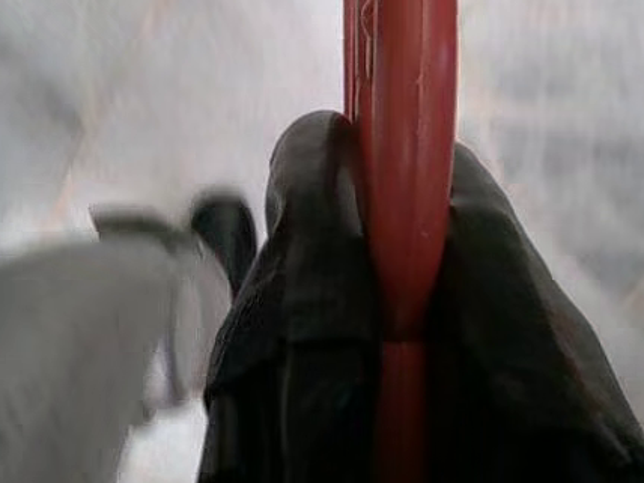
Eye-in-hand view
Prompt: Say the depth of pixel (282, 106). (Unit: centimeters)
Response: 61.4 cm

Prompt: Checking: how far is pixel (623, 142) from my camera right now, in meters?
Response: 0.637 m

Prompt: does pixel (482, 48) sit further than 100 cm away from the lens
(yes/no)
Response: No

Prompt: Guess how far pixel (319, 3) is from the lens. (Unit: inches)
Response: 23.5 in

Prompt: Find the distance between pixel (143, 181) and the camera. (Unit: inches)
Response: 24.6 in

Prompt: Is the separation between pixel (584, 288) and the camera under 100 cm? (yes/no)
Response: Yes

